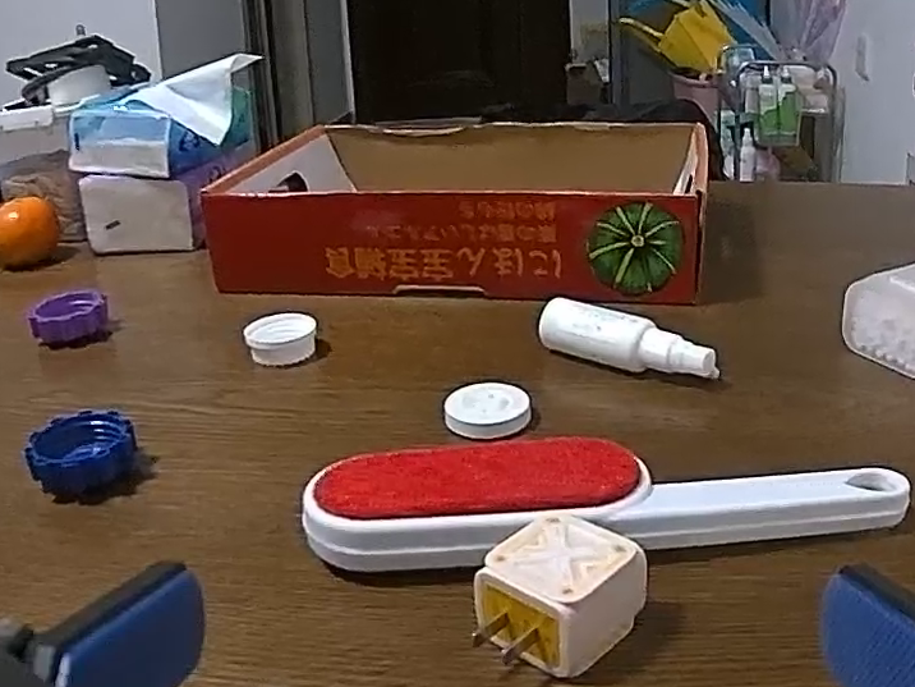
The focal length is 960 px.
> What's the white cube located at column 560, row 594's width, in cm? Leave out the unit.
5.3
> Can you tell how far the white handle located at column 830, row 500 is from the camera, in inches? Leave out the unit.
13.7
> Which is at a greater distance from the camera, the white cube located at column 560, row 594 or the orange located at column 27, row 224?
orange
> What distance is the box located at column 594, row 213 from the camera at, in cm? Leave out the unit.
56.1
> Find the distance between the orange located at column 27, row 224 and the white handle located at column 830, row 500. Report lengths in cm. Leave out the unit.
65.2
